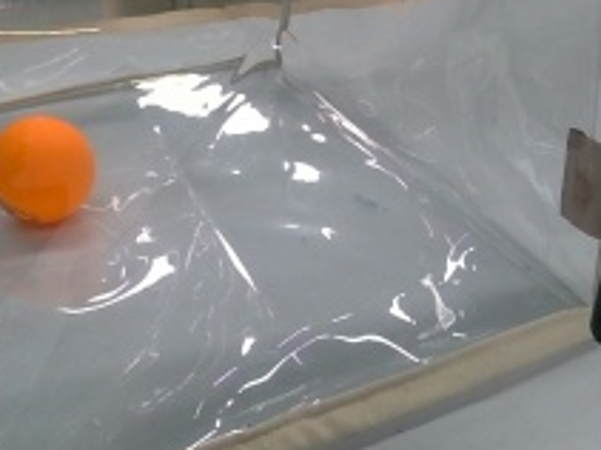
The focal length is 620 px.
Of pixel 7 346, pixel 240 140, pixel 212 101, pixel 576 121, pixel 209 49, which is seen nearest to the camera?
pixel 7 346

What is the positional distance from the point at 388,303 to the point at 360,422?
5.7 centimetres

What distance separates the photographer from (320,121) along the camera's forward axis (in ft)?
1.07

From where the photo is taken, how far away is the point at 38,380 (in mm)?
177

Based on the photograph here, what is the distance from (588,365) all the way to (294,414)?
0.311 feet

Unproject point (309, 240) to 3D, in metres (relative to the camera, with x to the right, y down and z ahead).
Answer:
(0.002, 0.006, 0.242)

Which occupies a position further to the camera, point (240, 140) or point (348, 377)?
point (240, 140)

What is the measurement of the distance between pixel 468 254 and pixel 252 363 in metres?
0.10

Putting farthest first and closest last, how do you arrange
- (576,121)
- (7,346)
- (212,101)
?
(212,101), (576,121), (7,346)

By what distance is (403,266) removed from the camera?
23.5 cm

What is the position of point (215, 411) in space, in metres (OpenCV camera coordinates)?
(-0.025, 0.053, 0.175)

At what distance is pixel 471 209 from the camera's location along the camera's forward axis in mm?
269

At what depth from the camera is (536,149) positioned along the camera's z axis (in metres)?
0.24

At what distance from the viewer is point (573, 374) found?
0.646 ft

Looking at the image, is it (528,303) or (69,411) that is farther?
(528,303)

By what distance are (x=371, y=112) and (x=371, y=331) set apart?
0.16 m

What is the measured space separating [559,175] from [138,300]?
15.1 centimetres

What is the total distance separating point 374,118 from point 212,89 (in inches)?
3.64

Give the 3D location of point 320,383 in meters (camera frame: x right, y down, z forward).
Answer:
(0.005, 0.047, 0.188)

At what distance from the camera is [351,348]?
19.9 cm

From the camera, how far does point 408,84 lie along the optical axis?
37.7 centimetres

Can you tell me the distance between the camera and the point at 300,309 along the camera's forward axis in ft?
0.69
